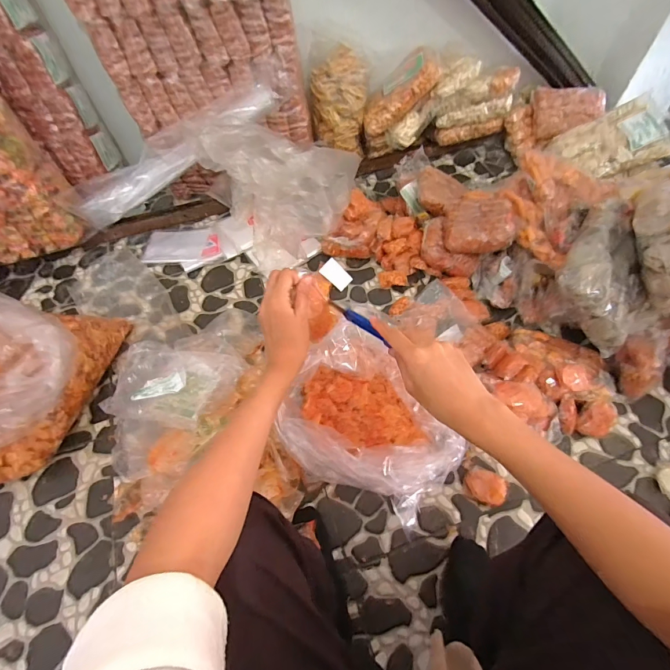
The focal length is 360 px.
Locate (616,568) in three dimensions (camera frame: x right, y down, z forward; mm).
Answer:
(206, 170, 262)

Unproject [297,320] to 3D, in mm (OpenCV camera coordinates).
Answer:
(-43, -16, 404)

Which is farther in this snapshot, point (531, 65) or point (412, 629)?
point (531, 65)

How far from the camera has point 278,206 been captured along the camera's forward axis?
785 mm

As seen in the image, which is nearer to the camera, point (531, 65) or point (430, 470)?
point (430, 470)

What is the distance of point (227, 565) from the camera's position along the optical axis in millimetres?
287

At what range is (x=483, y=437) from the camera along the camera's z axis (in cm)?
31.3

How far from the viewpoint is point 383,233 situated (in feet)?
3.126

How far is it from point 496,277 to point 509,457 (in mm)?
651

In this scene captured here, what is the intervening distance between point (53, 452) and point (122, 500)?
17.6 cm

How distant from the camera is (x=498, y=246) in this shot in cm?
83.6

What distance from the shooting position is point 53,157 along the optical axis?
92.3 centimetres

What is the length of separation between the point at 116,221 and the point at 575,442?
1.223 m

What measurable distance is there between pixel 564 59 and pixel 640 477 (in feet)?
3.587

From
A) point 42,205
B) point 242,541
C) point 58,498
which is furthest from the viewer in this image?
point 42,205

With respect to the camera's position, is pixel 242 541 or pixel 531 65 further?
pixel 531 65

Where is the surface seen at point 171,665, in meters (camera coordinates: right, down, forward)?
(-0.089, 0.180, 0.195)

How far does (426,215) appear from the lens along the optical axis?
0.933 metres

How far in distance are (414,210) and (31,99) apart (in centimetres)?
94.5

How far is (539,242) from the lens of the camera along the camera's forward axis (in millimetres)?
802

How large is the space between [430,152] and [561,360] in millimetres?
762

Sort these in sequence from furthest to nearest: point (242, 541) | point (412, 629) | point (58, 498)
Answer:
point (58, 498) > point (412, 629) > point (242, 541)

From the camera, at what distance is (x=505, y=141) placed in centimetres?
111.7
